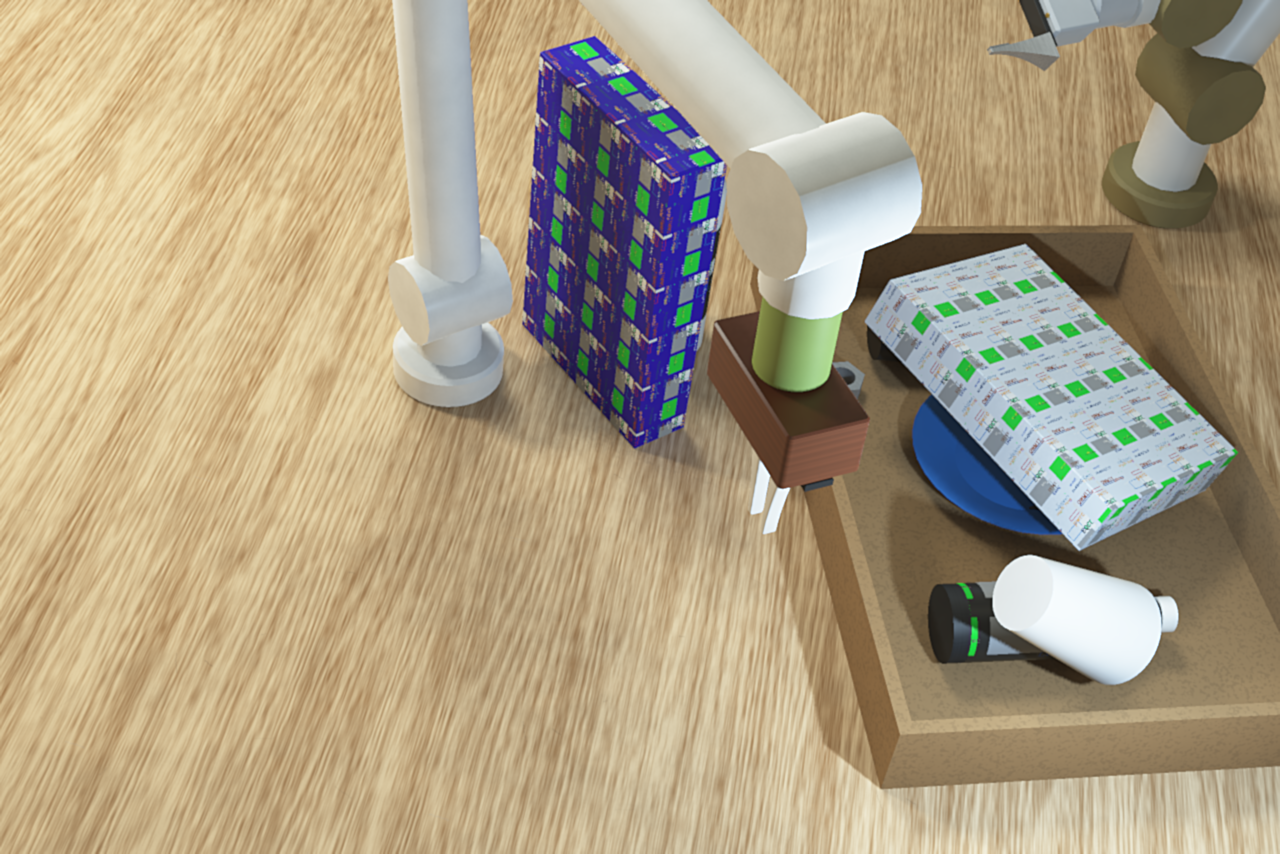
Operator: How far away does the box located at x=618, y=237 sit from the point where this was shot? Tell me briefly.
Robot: The camera is separated from the box located at x=618, y=237 by 4.8 ft.
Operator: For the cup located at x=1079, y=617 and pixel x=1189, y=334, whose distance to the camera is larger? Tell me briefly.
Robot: For the cup located at x=1079, y=617 versus pixel x=1189, y=334, the deeper object is pixel x=1189, y=334.
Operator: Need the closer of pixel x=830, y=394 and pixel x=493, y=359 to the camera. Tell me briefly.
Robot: Between pixel x=830, y=394 and pixel x=493, y=359, the one that comes first in depth is pixel x=830, y=394.
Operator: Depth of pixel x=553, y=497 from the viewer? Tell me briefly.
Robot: The distance from the camera to pixel x=553, y=497 is 5.0 ft.
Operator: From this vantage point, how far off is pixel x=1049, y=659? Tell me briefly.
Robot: Pixel x=1049, y=659 has a depth from the camera of 4.7 ft.
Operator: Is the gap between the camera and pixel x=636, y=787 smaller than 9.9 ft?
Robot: yes
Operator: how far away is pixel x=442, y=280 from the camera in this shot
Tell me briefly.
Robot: In this image, the depth of pixel x=442, y=280 is roughly 4.9 ft.
